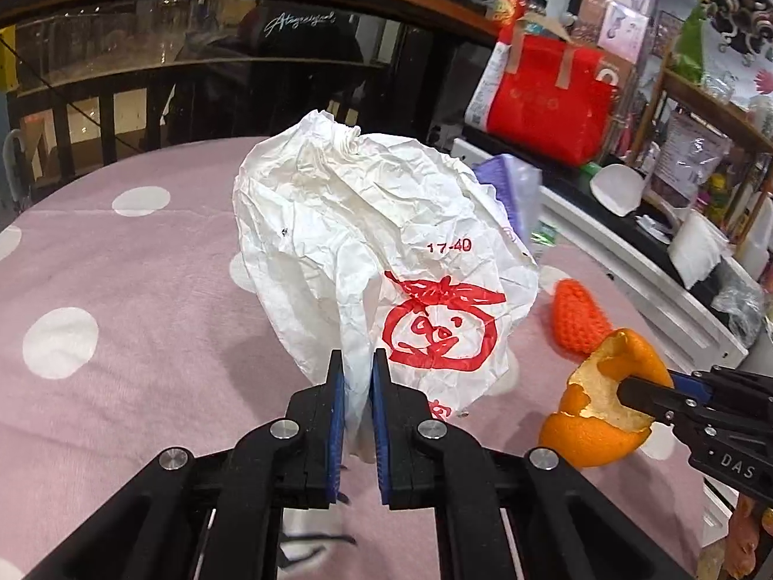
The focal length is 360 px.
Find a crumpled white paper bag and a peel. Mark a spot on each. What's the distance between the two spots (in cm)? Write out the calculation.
Crumpled white paper bag: pixel (376, 251), depth ≈ 13.4 cm
Peel: pixel (606, 403), depth ≈ 15.2 cm
Difference across the image ≈ 14.9 cm
Depth difference = 15.2 - 13.4 = 1.8 cm
Distance = √(difference across the image² + depth difference²) = √(14.9² + 1.8²) = 15.0 cm
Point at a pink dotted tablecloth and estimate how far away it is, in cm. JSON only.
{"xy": [94, 286], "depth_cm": 23.7}
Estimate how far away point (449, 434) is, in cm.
7.5
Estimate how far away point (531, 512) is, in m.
0.054
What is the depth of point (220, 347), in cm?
22.8
